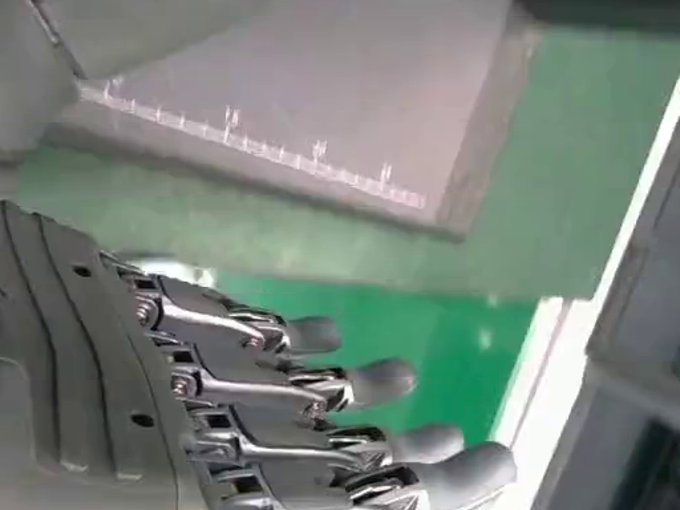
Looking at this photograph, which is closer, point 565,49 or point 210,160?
point 210,160

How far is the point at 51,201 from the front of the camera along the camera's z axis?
23.7 centimetres

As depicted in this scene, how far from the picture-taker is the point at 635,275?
6.878 ft

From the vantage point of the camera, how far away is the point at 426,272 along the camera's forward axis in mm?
407

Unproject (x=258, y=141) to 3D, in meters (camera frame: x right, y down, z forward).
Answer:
(-0.033, -0.048, 0.244)

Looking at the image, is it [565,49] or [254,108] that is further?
[565,49]

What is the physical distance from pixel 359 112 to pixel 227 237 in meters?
0.090

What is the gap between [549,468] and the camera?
2.199 metres

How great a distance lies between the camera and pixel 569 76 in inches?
17.19

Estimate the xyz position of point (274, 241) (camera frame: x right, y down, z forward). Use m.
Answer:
(-0.034, -0.008, 0.313)

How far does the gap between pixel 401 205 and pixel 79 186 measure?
0.158 m

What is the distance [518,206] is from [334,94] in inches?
9.66

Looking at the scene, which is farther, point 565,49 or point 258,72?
point 565,49

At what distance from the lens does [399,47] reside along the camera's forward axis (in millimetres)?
275

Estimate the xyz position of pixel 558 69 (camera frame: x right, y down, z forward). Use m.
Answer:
(0.167, -0.142, 0.425)

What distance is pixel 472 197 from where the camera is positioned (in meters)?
0.354

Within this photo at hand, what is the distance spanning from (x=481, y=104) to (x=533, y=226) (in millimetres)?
182

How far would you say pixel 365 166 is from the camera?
28.9 cm

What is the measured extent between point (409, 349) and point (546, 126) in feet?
0.719

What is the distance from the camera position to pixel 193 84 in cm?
21.8

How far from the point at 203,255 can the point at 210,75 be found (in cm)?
9.8
